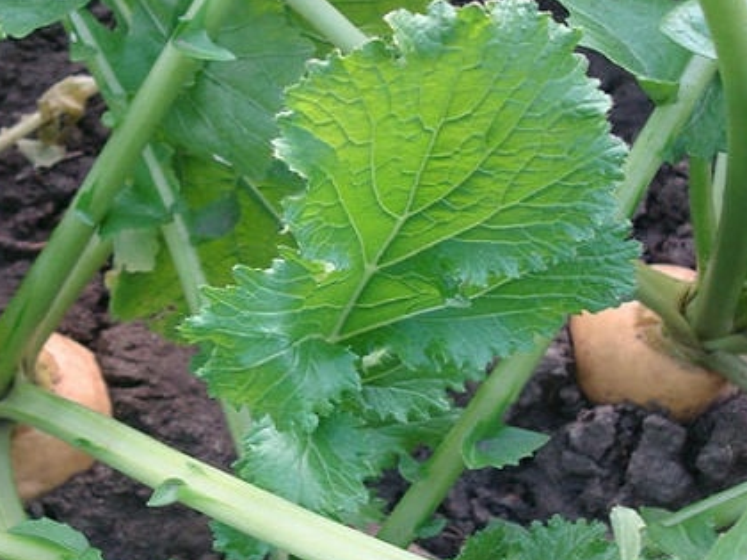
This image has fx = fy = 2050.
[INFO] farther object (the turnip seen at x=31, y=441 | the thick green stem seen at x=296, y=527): the turnip
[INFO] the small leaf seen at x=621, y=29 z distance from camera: 91.0 cm
